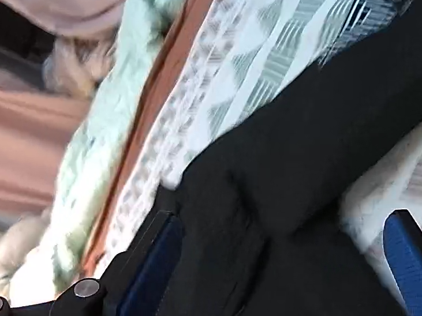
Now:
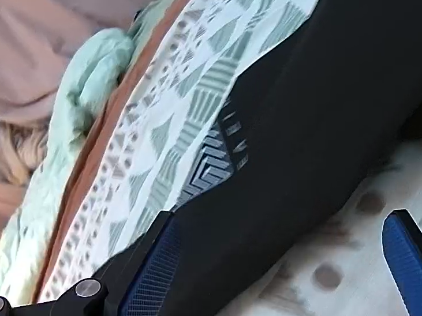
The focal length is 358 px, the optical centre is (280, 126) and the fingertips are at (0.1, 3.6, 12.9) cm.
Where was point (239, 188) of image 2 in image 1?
[403, 30]
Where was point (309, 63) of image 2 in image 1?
out of view
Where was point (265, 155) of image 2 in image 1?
out of view
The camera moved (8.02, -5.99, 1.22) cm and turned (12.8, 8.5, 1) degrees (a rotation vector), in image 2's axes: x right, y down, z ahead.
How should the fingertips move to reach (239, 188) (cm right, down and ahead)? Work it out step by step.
In image 1: (403, 30)
Lens distortion: too large to triangulate
Estimated depth ≈ 23.4 cm
Right of the camera = (x − centre x) × depth / focal length = (239 − 280) × 23.4 / 358 = -2.7 cm
Down from the camera = (y − centre y) × depth / focal length = (188 − 126) × 23.4 / 358 = 4.1 cm
From the fingertips = (right, down, depth) − fingertips = (-2.7, 4.1, 23.4) − (0.1, 3.6, 12.9) = (-2.8, 0.5, 10.5) cm
Between the fingers? no
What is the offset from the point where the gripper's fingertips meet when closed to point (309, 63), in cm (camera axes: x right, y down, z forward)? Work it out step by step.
In image 1: out of view, so can't triangulate
Estimated depth ≈ 22.1 cm
Right of the camera = (x − centre x) × depth / focal length = (309 − 280) × 22.1 / 358 = 1.8 cm
Down from the camera = (y − centre y) × depth / focal length = (63 − 126) × 22.1 / 358 = -3.9 cm
From the fingertips = (right, down, depth) − fingertips = (1.8, -3.9, 22.1) − (0.1, 3.6, 12.9) = (1.7, -7.5, 9.2) cm
Between the fingers? no
